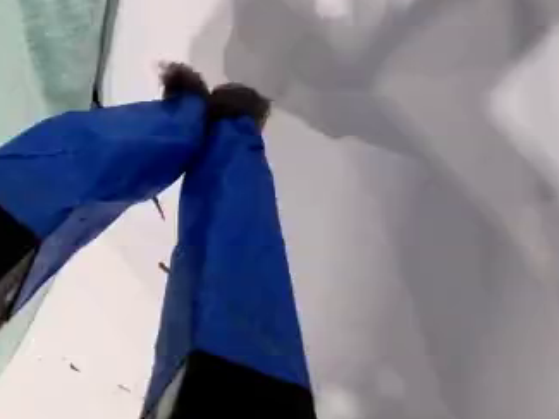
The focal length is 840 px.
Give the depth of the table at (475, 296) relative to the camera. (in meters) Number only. 0.166
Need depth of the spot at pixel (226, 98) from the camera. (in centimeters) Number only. 18.9
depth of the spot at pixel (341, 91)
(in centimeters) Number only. 17.1
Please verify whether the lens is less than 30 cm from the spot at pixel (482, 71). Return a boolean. true
